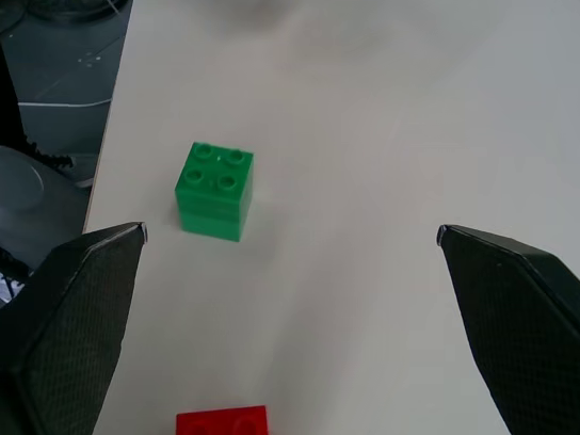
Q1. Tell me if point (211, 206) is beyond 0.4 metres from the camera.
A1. nope

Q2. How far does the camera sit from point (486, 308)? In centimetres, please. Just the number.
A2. 8.4

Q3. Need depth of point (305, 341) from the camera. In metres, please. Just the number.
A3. 0.192

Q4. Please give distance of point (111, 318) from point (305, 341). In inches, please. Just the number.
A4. 5.0

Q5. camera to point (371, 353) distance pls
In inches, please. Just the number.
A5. 7.5

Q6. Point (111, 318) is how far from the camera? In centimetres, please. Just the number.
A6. 7.8

